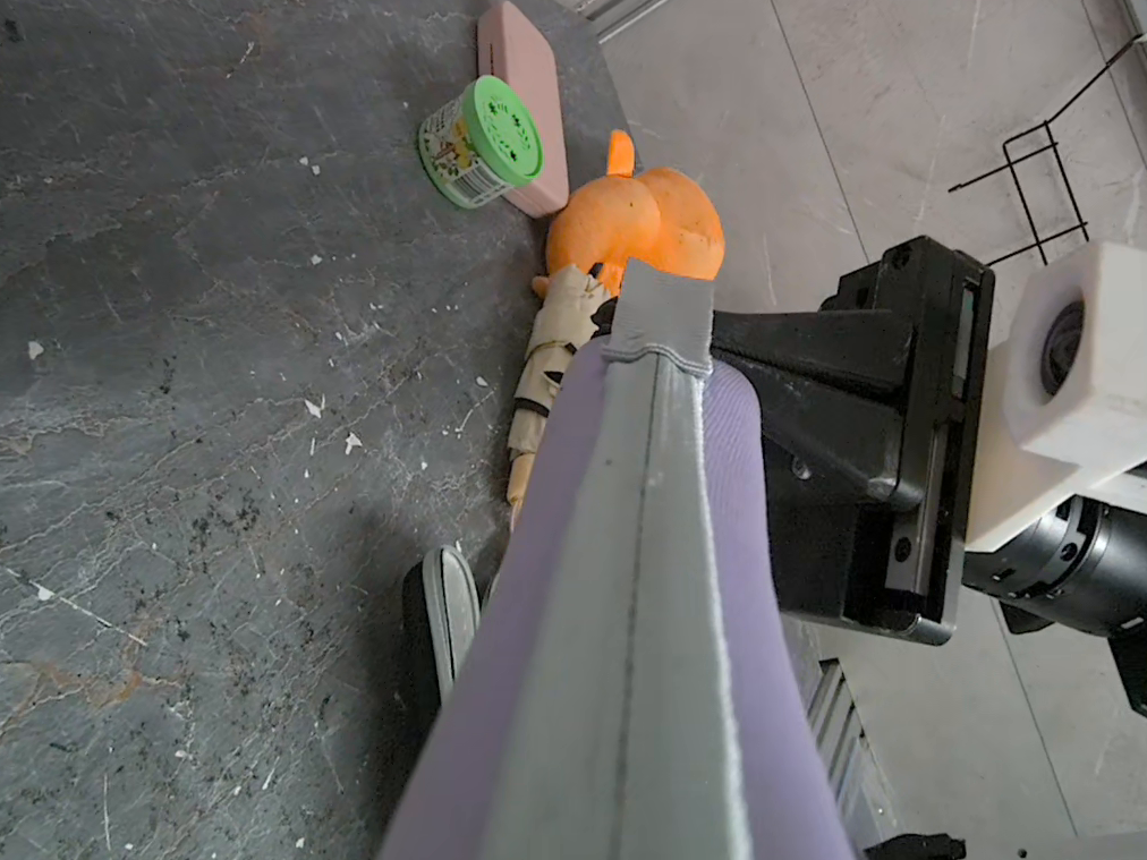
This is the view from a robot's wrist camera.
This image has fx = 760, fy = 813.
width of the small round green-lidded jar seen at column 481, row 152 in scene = 8 centimetres.
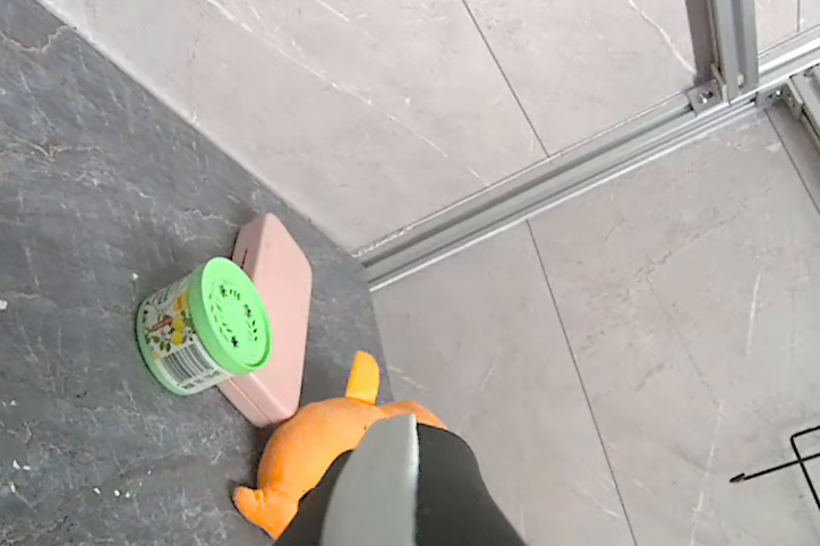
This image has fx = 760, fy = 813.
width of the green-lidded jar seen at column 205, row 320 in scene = 8 centimetres.
